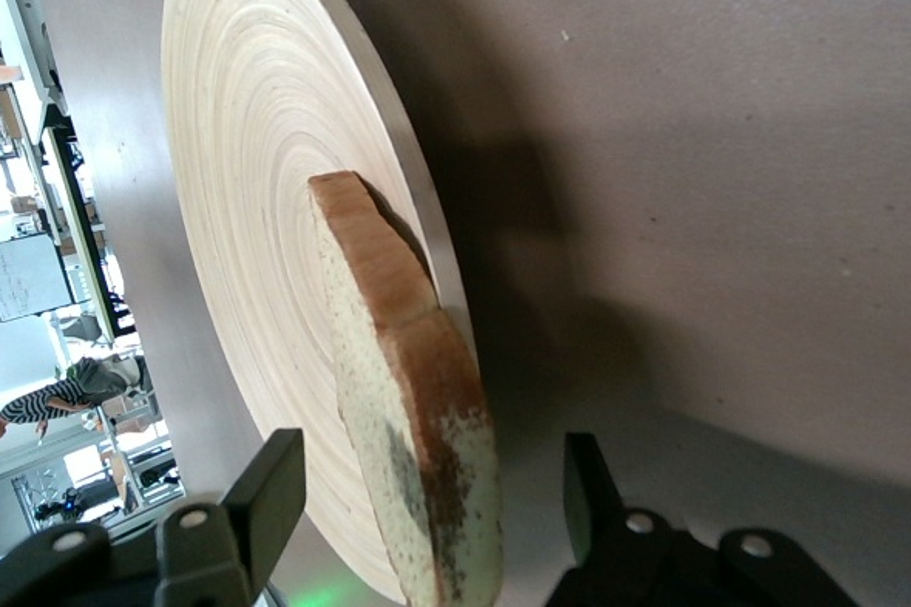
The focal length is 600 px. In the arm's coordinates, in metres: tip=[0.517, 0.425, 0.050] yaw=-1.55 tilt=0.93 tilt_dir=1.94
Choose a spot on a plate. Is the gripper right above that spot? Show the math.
Plate: pixel (243, 175)
Going straight down, the gripper lands at: (437, 456)
Offset right in the image ~ -0.226 m
Offset up in the image ~ 0.025 m
Image right, in the arm's axes = (cos(yaw), sin(yaw)) = (cos(-1.55), sin(-1.55)) = (0.021, -1.000)
Image up, in the arm's axes = (-sin(yaw), cos(yaw)) = (1.000, 0.021)
Move = offset right * image right + offset up * image up = -0.226 * (0.021, -1.000) + 0.025 * (1.000, 0.021) = (0.020, 0.227) m
Target = tip + move = (0.517, 0.425) + (0.020, 0.227) = (0.537, 0.652) m
Length of the move = sqrt(0.020**2 + 0.227**2) = 0.228 m
Lined up (within 0.02 m)? 0.228 >= 0.02, so no
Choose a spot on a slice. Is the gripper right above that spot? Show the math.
Slice: pixel (397, 331)
Going straight down, the gripper lands at: (437, 456)
Offset right in the image ~ 0.003 m
Offset up in the image ~ 0.045 m
Image right, in the arm's axes = (cos(yaw), sin(yaw)) = (cos(-1.55), sin(-1.55)) = (0.021, -1.000)
Image up, in the arm's axes = (-sin(yaw), cos(yaw)) = (1.000, 0.021)
Move = offset right * image right + offset up * image up = 0.003 * (0.021, -1.000) + 0.045 * (1.000, 0.021) = (0.045, -0.002) m
Target = tip + move = (0.517, 0.425) + (0.045, -0.002) = (0.562, 0.423) m
Length of the move = sqrt(0.045**2 + (-0.002)**2) = 0.045 m
Lined up (within 0.02 m)? 0.045 >= 0.02, so no
